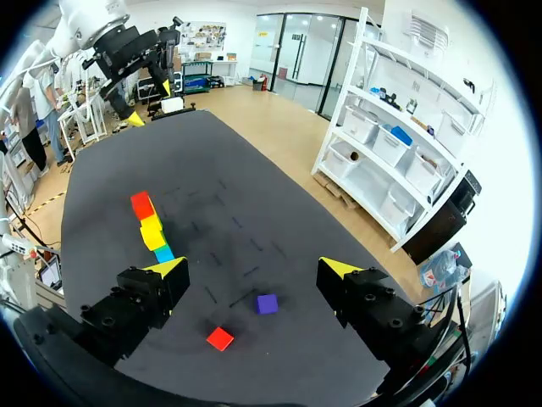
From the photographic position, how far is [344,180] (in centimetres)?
150.0

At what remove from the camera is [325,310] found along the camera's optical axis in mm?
273

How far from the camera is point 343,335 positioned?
237mm

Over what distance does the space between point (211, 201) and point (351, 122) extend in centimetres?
130.6

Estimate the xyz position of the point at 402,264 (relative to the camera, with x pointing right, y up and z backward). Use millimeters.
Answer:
(1259, -593, -1116)

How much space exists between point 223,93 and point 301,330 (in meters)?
3.789

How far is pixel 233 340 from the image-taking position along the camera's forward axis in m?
0.221

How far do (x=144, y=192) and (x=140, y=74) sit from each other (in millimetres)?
3157

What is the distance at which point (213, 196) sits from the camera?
1.398ft

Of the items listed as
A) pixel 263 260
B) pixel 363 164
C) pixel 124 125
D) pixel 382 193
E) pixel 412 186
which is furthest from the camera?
pixel 124 125

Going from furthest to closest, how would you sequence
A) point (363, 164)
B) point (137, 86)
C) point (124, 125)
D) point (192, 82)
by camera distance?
point (192, 82) → point (137, 86) → point (124, 125) → point (363, 164)

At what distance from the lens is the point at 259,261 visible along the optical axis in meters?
0.332

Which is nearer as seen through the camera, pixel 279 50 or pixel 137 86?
pixel 137 86

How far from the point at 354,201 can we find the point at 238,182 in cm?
139.9

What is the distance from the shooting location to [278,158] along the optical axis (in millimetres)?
1846

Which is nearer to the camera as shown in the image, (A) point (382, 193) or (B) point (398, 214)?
(B) point (398, 214)

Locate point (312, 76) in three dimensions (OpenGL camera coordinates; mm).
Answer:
(1043, 2360, -2812)

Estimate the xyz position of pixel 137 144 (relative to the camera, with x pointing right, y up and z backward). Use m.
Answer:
(-0.451, 0.196, -0.531)

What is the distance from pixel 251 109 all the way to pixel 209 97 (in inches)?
37.05

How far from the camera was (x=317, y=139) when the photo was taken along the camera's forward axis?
2.311 metres

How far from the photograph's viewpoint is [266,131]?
221.1cm

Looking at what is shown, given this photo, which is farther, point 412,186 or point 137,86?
point 137,86

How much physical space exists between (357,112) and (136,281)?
149.8cm
